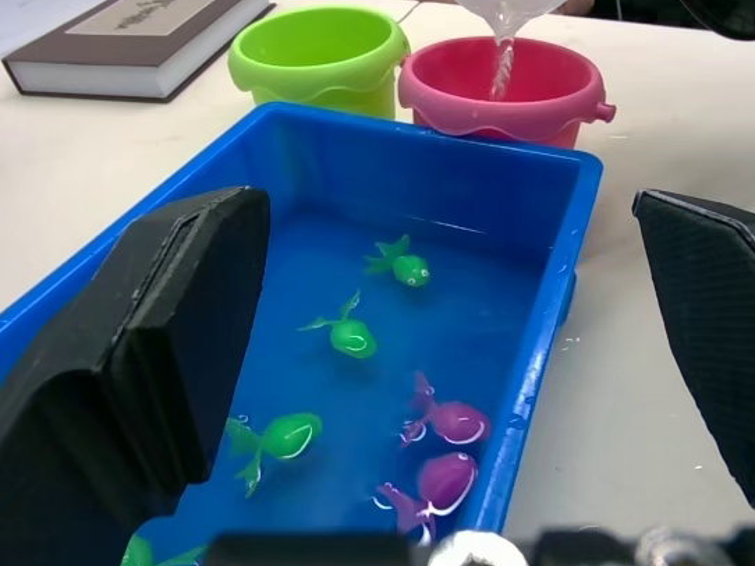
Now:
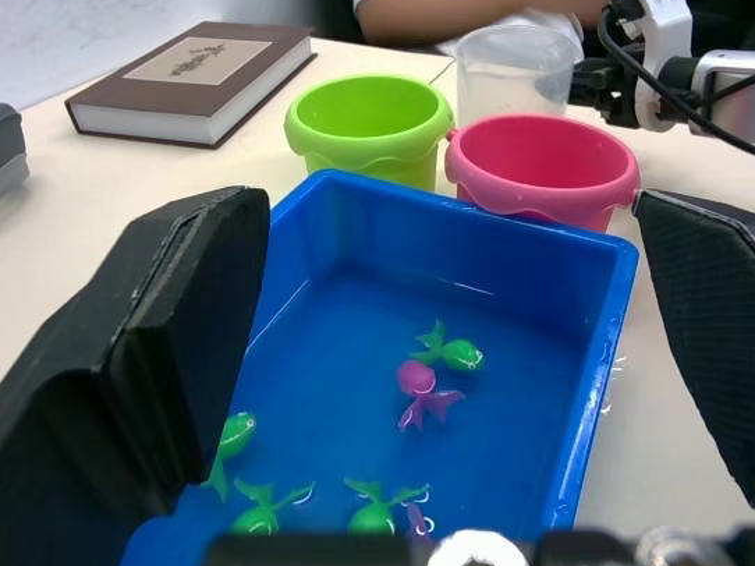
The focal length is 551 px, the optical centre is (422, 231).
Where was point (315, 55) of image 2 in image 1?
[273, 5]
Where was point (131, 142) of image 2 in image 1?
[78, 101]
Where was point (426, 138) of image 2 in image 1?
[378, 65]
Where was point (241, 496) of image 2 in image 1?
hidden
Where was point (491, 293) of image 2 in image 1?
[452, 224]
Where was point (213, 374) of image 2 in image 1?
on the gripper
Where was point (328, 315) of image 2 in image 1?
[282, 257]
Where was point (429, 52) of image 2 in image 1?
out of view
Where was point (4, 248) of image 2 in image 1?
out of view
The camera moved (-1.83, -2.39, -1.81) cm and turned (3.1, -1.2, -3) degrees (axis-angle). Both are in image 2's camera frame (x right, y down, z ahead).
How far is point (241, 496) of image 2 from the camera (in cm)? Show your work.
Match in image 1: hidden, so can't triangulate
Depth by eye ≈ 24.3 cm
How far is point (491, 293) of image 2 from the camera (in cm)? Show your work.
Match in image 1: (452, 224)
Lens distortion: small
With the camera's turn undone = (452, 224) rotated by (-3.1, 1.2, 3) degrees = (463, 256)
Parallax in y = 256 - 293 = -37 px
Pixels from centre = 256 - 231 = 25 px
Depth = (focal length · move down - pixels from centre · move ahead) / parallax = (551 · (-2.39) - 25 · (-1.81)) / (-37) = (-1316.89 - (-45.25)) / (-37) = -1271.64 / (-37) = 34.4 cm
